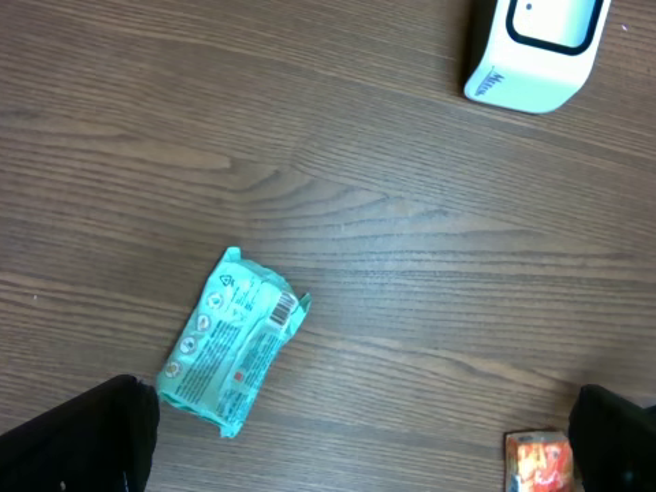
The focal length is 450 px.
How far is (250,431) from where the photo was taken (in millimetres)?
353

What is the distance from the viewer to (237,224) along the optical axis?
1.184 ft

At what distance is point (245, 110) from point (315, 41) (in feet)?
0.275

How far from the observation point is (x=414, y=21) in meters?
0.385

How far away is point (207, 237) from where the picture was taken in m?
0.358

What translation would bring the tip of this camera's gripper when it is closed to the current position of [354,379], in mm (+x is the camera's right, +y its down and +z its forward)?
(16, 75, 268)

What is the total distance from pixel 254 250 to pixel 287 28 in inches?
7.41

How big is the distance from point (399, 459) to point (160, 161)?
309mm

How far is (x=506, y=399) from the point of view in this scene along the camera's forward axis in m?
0.375

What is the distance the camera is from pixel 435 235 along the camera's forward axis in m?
0.376

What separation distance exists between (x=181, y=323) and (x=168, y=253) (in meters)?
0.055

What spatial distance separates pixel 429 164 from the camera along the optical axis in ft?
1.244

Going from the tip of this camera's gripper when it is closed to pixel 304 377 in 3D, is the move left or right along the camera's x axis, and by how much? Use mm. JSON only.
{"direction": "left", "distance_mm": 25}

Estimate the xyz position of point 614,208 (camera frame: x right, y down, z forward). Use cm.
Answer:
(26.8, -3.5, 39.5)

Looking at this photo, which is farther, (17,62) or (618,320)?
(618,320)

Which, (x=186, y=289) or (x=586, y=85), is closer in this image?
(x=186, y=289)

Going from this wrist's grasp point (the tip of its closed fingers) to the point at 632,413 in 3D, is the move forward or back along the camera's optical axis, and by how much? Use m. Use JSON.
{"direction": "back", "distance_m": 0.021}

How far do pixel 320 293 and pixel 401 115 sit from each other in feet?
0.546

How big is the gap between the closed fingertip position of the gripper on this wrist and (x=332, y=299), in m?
0.270

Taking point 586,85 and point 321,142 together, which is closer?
point 321,142

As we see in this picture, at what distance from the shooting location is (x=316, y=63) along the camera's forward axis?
37.4 cm

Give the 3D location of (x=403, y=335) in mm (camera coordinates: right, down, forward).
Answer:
(64, 75, 369)

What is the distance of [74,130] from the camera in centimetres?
35.3

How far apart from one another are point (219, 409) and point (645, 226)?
0.409m

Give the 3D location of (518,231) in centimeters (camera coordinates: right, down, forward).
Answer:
(17.0, -1.3, 38.4)
